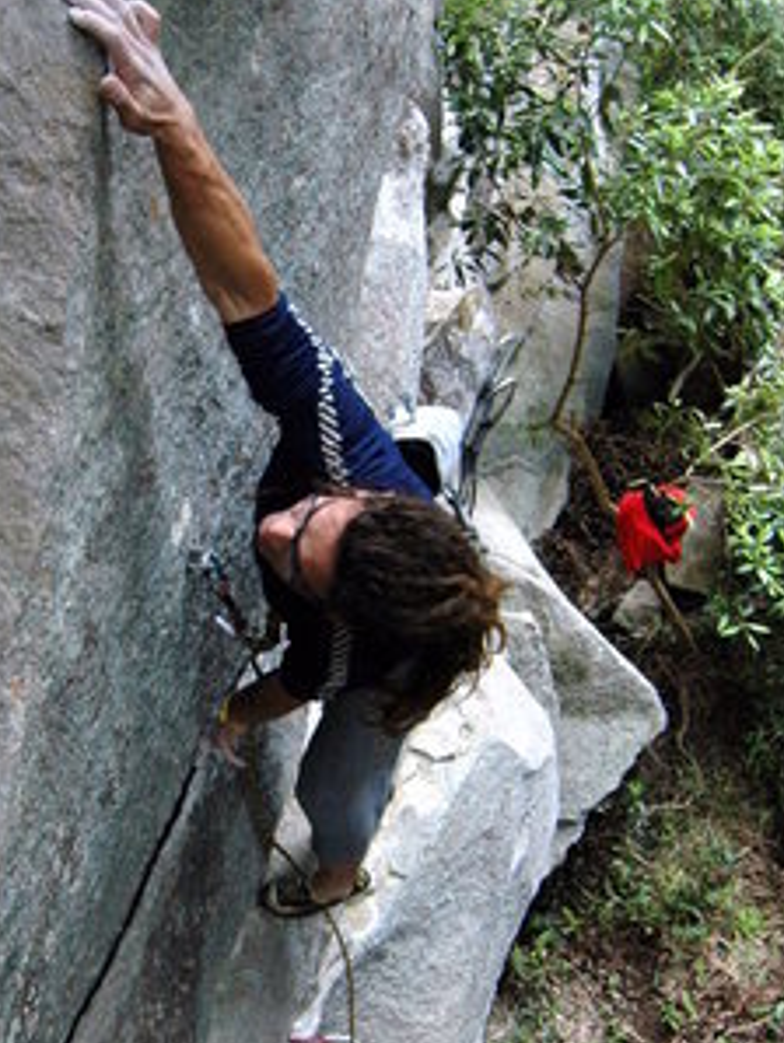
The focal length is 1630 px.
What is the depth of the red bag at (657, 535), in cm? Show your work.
Edge pixels: (646, 484), (646, 575)
Physical size ≈ 34.5 cm
Size in pixels = 575 - 484 = 91 px
Distance = focal length · physical size / size in pixels = 1630 · 34.5 / 91 = 618.0 cm
